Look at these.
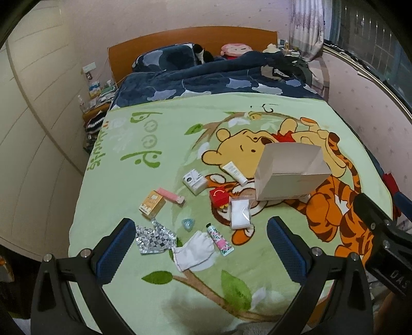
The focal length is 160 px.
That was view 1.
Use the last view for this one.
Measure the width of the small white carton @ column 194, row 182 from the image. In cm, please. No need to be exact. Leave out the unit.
8
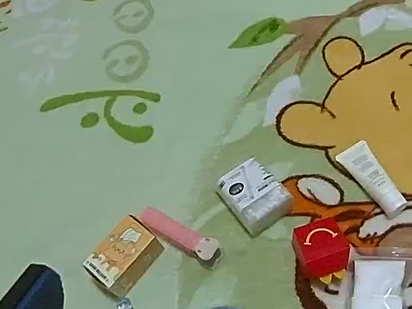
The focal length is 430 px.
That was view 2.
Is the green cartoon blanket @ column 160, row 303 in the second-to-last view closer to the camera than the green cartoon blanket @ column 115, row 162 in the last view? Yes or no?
Yes
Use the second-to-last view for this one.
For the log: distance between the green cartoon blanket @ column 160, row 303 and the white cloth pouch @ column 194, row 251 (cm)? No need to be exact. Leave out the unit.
21
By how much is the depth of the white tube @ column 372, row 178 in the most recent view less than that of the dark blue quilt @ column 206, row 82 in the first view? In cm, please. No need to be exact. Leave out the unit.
53
